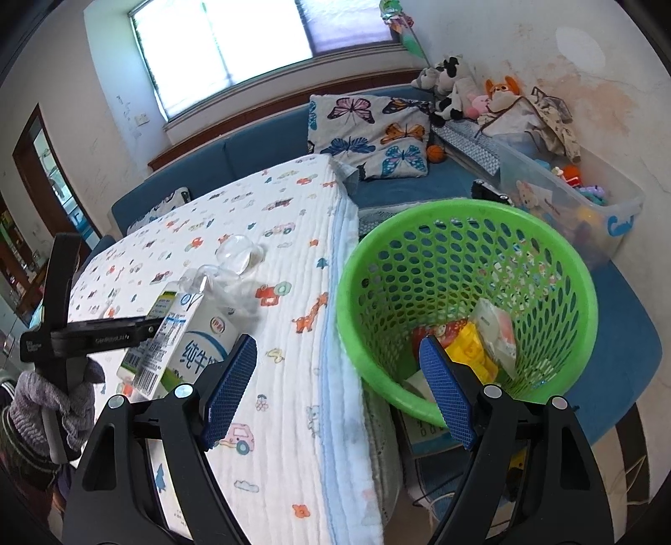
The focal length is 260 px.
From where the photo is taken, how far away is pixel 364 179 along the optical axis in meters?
1.065

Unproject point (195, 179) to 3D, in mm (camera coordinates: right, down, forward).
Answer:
(-824, -530, 1272)

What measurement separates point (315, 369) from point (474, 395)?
15.1cm

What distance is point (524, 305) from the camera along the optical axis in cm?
29.1

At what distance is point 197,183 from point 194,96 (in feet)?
3.408

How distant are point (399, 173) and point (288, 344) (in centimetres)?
96.6

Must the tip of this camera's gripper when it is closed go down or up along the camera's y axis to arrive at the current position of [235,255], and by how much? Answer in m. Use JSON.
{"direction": "up", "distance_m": 0.057}

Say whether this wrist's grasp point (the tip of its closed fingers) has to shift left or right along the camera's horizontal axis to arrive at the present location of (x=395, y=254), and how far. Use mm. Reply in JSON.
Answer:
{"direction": "right", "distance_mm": 72}

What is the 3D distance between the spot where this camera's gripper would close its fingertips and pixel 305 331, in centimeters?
10.9

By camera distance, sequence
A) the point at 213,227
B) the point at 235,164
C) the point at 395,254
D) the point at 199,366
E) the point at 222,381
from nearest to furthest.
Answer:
1. the point at 222,381
2. the point at 199,366
3. the point at 395,254
4. the point at 213,227
5. the point at 235,164

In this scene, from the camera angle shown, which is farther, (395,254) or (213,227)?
(213,227)

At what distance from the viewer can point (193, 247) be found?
1.372 ft

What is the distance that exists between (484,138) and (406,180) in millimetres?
376

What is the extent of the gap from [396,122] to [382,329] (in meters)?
1.063

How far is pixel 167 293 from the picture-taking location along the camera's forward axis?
24.5cm

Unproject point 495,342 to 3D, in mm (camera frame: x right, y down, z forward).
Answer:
(195, 89, 268)

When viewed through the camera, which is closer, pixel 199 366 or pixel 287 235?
pixel 199 366

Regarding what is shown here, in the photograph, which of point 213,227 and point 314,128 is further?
point 314,128

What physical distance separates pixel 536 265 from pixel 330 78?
1.939 meters

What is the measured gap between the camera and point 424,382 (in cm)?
27.4

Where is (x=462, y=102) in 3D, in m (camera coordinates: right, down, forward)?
(0.552, -0.742, 0.870)

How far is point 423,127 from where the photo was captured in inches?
41.48

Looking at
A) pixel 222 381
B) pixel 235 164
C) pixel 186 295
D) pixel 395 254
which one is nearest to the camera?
pixel 222 381

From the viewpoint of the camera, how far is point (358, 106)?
3.375 feet

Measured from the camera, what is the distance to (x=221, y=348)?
222mm

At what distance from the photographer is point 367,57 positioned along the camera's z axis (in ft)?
4.697

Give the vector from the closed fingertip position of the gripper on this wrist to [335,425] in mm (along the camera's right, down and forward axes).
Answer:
(-3, 76, 35)
